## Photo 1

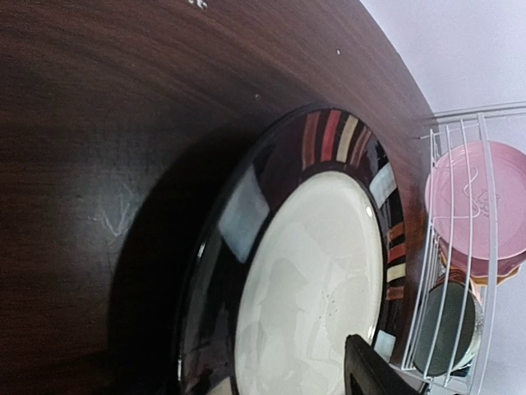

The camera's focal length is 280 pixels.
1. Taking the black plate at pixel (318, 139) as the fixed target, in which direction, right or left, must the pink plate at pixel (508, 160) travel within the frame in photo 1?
left
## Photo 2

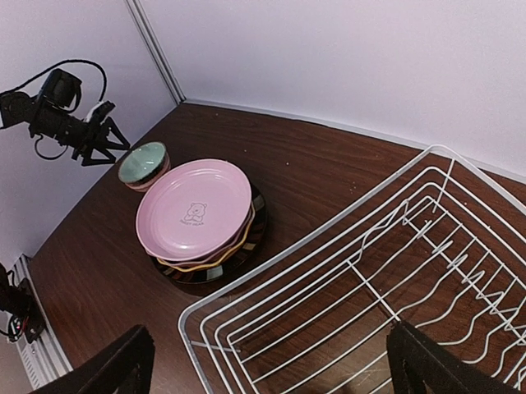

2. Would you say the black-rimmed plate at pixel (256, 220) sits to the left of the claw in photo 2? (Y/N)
Y
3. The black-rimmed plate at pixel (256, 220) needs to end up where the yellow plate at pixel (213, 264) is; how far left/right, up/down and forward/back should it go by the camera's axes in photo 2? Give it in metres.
left 0.059, then down 0.060, then back 0.056
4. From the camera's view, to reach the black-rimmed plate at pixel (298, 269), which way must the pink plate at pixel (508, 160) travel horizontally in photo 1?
left
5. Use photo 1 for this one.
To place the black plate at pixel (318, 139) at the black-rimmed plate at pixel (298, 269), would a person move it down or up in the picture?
down
